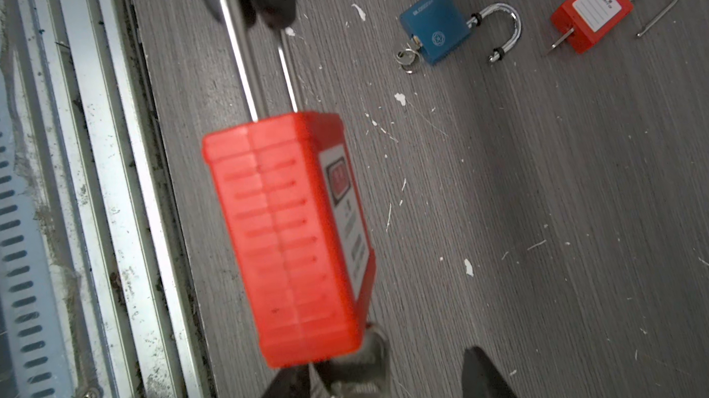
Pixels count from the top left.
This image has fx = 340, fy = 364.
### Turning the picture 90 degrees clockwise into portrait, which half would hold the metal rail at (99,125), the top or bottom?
Top

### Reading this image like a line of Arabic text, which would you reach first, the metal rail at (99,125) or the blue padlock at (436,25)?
The blue padlock

